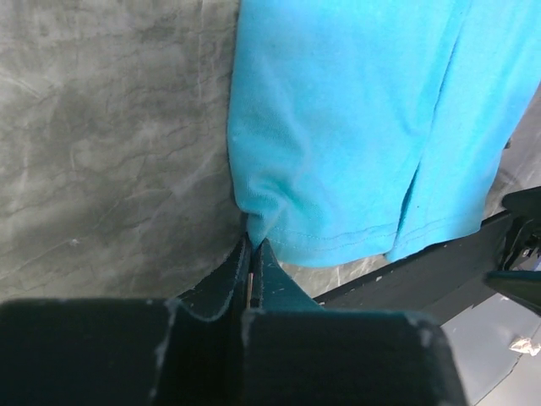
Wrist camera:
the spot at pixel column 384, row 23 observed depth: 13.3 cm.
deeper of the spot at pixel column 503, row 252 and the spot at pixel column 423, row 82: The spot at pixel column 503, row 252.
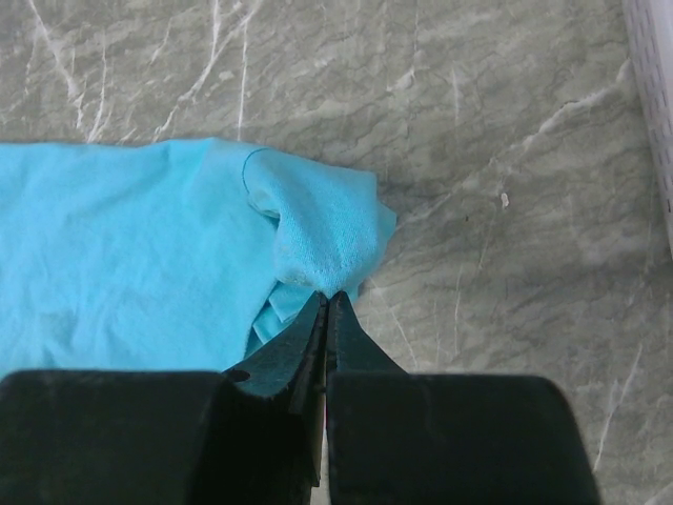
the spot at pixel column 492, row 256 observed depth: 21.9 cm.
